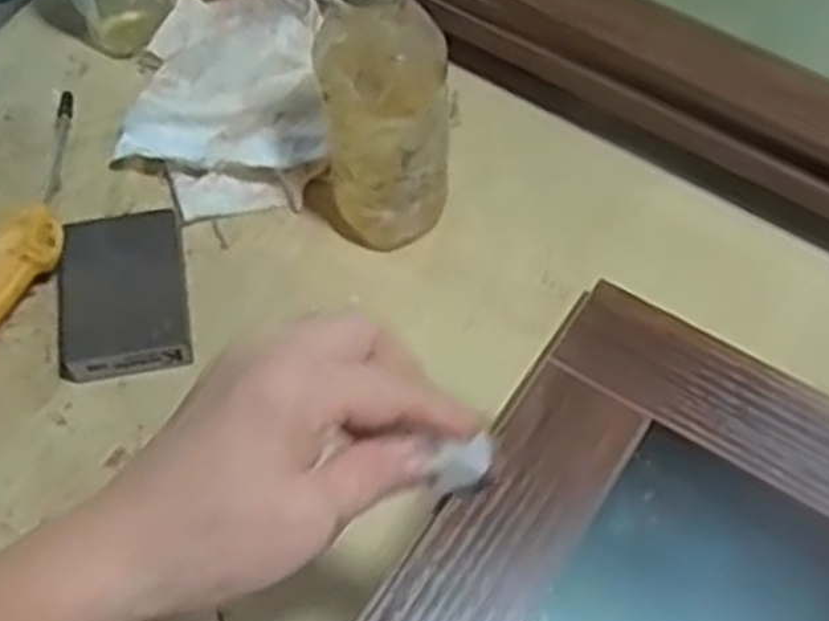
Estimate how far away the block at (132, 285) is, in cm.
62.1
